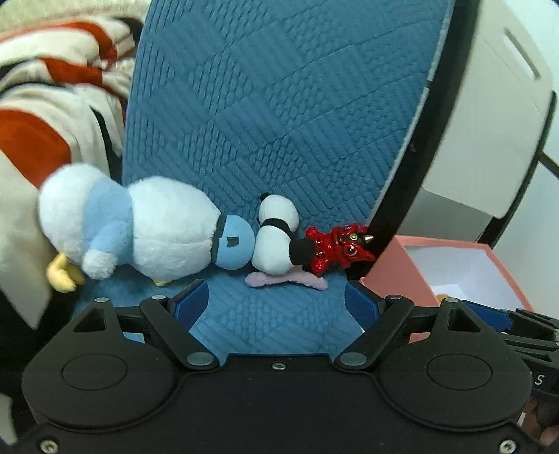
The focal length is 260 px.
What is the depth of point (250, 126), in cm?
28.4
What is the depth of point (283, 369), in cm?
5.9
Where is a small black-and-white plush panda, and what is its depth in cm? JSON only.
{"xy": [278, 249], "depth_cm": 32.5}
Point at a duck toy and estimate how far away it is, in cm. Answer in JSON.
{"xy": [160, 226], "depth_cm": 24.6}
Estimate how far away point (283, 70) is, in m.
0.25
